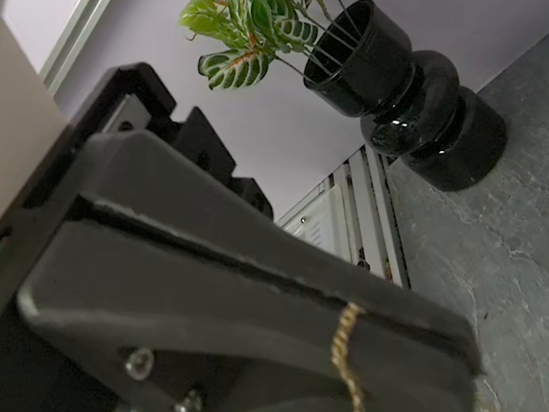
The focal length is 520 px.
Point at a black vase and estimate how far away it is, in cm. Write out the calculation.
Position in the image: (429, 124)
Edge pixels: (329, 29), (486, 173)
Span in the image = √((486 − 329)² + (173 − 29)²) = 213 px
Actual span ≈ 19.3 cm
Distance = focal length × actual span ÷ span in the image = 520 × 19.3 ÷ 213 = 47.1 cm
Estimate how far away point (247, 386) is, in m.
0.120
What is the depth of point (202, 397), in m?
0.120
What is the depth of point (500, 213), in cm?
45.8
